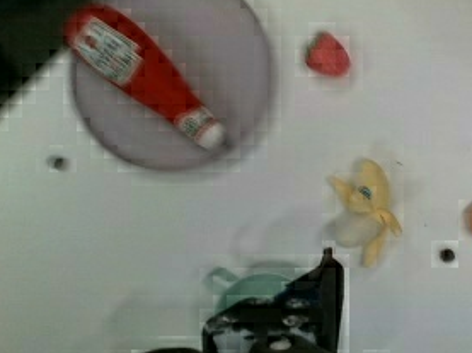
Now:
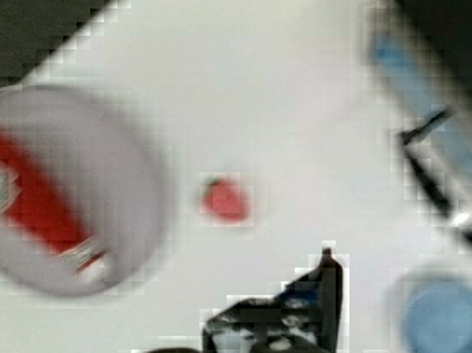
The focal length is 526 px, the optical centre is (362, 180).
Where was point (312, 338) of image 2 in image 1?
on the gripper
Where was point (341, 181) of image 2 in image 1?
out of view
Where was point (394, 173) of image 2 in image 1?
hidden
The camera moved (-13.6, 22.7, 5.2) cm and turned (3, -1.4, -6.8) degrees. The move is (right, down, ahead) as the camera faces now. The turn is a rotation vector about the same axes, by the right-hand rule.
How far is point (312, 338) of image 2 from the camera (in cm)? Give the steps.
Same point in image 1: it moves with the camera, so can't triangulate
Depth ≈ 11.0 cm
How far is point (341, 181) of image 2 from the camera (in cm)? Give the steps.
Same point in image 1: out of view, so can't triangulate
Depth ≈ 58.8 cm
